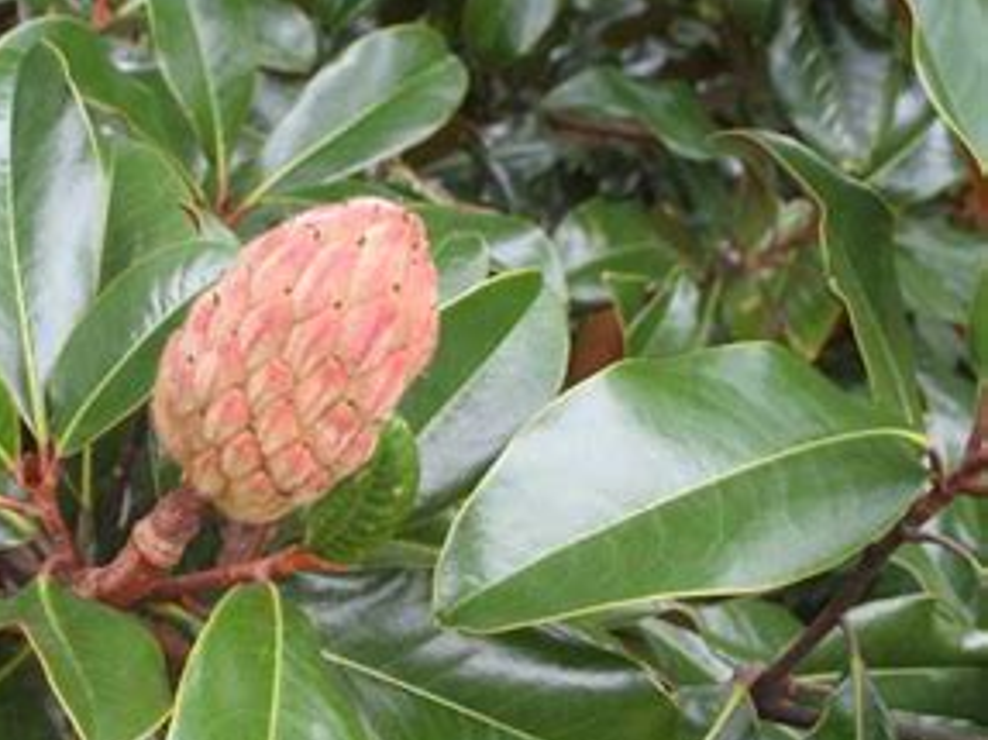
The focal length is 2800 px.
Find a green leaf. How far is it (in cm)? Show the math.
Pixel: (676, 490)
Opposite edges: (442, 555), (913, 435)
Size in the image = √((913 - 442)² + (555 - 435)²) = 486 px
True size ≈ 13.5 cm
Depth = focal length · true size / size in the image = 2800 · 13.5 / 486 = 77.8 cm
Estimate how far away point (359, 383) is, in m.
0.714
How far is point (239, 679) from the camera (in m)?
0.742
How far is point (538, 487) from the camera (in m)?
0.760
